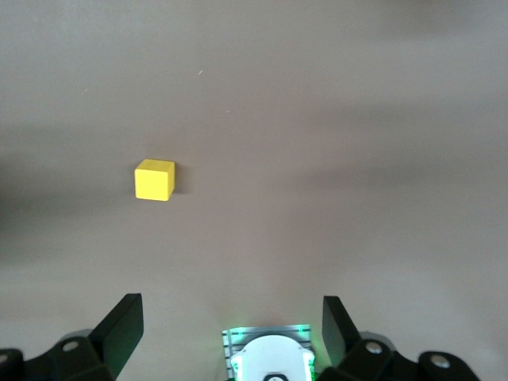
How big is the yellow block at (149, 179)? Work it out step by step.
Real span ≈ 6.2 cm
Edges: (134, 178), (175, 181)
Span in pixels = sqrt((175 - 134)^2 + (181 - 178)^2) = 41 px
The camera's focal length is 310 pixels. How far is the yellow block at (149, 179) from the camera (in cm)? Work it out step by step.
Distance = focal length * real span / span in pixels = 310 * 6.2 / 41 = 46.9 cm
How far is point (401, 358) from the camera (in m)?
0.105
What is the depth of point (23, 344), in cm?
67.6
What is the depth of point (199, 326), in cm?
66.8
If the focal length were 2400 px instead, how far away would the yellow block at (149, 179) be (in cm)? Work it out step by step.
Distance = focal length * real span / span in pixels = 2400 * 6.2 / 41 = 362.9 cm
